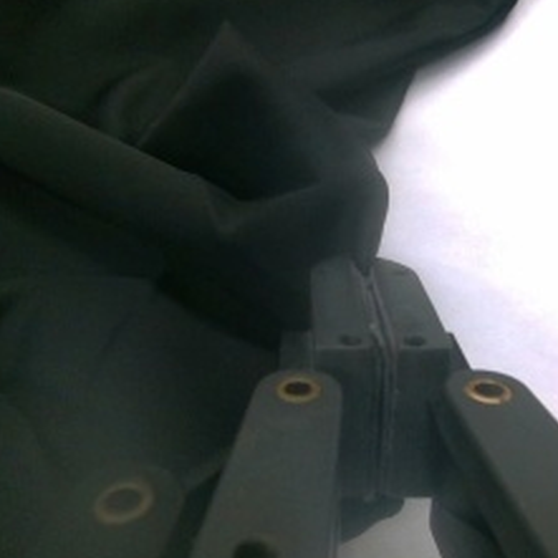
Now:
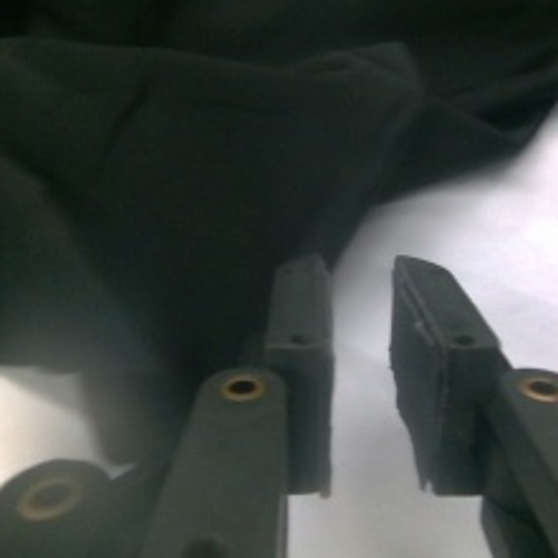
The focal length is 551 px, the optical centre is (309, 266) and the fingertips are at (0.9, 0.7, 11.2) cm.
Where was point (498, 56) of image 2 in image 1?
[357, 20]
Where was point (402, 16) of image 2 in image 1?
out of view
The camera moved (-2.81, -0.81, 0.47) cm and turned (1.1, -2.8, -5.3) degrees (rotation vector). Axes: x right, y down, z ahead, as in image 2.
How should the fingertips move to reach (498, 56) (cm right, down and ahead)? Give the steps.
Same point in image 1: (357, 20)
Lens distortion: small
With the camera's turn undone = (357, 20) rotated by (-1.1, 2.8, 5.3) degrees = (406, 38)
Parallax in x = 406 - 498 = -92 px
Pixels from centre = 406 - 309 = 97 px
Depth = (focal length * move right - pixels from centre * move ahead) / parallax = (551 * (-2.81) - 97 * 0.47) / (-92) = (-1548.31 - 45.59) / (-92) = -1593.9 / (-92) = 17.3 cm
Right of the camera = (x - centre x) * depth / focal length = (498 - 309) * 17.3 / 551 = 5.9 cm
Down from the camera = (y - centre y) * depth / focal length = (56 - 266) * 17.3 / 551 = -6.6 cm
From the fingertips = (right, down, depth) - fingertips = (5.9, -6.6, 17.3) - (0.9, 0.7, 11.2) = (5.0, -7.3, 6.1) cm
Would closing now pinch that exact spot? no
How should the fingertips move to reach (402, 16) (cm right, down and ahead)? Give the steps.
Same point in image 1: out of view, so can't triangulate
Depth ~ 17.6 cm
Right of the camera = (x - centre x) * depth / focal length = (402 - 309) * 17.6 / 551 = 3.0 cm
Down from the camera = (y - centre y) * depth / focal length = (16 - 266) * 17.6 / 551 = -8.0 cm
From the fingertips = (right, down, depth) - fingertips = (3.0, -8.0, 17.6) - (0.9, 0.7, 11.2) = (2.1, -8.7, 6.4) cm
Would closing now pinch that exact spot? no
